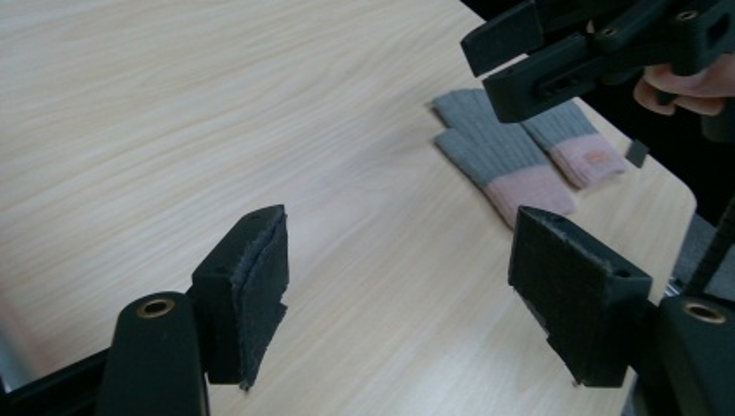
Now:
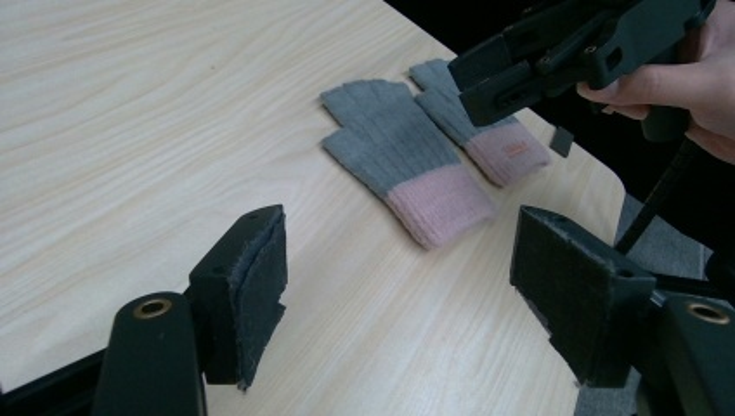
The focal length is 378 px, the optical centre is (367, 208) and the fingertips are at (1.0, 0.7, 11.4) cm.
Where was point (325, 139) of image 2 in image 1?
[436, 137]
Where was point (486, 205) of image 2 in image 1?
[567, 202]
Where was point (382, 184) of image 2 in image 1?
[483, 177]
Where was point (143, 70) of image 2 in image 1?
[299, 72]
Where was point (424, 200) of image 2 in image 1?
[518, 192]
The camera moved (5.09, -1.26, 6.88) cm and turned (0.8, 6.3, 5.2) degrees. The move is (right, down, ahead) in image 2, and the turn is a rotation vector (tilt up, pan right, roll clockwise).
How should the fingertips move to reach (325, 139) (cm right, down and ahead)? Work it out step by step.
In image 1: (436, 137)
Lens distortion: small
Without the rotation = (436, 137) rotated by (-0.8, -6.3, -5.2) degrees = (387, 139)
Shift in x = 387 − 325 = 62 px
Pixels from centre = 387 − 367 = 20 px
Depth = (focal length × move right − pixels from centre × move ahead) ÷ shift = (378 × 5.09 − 20 × 6.88) ÷ 62 = (1924.02 − 137.6) ÷ 62 = 1786.42 ÷ 62 = 28.8 cm
Right of the camera = (x − centre x) × depth ÷ focal length = (325 − 367) × 28.8 ÷ 378 = -3.2 cm
Down from the camera = (y − centre y) × depth ÷ focal length = (139 − 208) × 28.8 ÷ 378 = -5.3 cm
Offset = (right, down, depth) − fingertips = (-3.2, -5.3, 28.8) − (1.0, 0.7, 11.4) = (-4.2, -6.0, 17.4) cm
Would the fingertips close on that exact spot? no
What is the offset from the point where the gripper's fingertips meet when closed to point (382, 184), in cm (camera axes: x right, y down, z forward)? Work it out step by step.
In image 1: (483, 177)
Lens distortion: small
Without the rotation = (483, 177) rotated by (-0.8, -6.3, -5.2) degrees = (436, 175)
Shift in x = 436 − 382 = 54 px
Pixels from centre = 436 − 367 = 69 px
Depth = (focal length × move right − pixels from centre × move ahead) ÷ shift = (378 × 5.09 − 69 × 6.88) ÷ 54 = (1924.02 − 474.72) ÷ 54 = 1449.3 ÷ 54 = 26.8 cm
Right of the camera = (x − centre x) × depth ÷ focal length = (382 − 367) × 26.8 ÷ 378 = 1.1 cm
Down from the camera = (y − centre y) × depth ÷ focal length = (184 − 208) × 26.8 ÷ 378 = -1.7 cm
Offset = (right, down, depth) − fingertips = (1.1, -1.7, 26.8) − (1.0, 0.7, 11.4) = (0.1, -2.4, 15.4) cm
Would the fingertips close on that exact spot? no
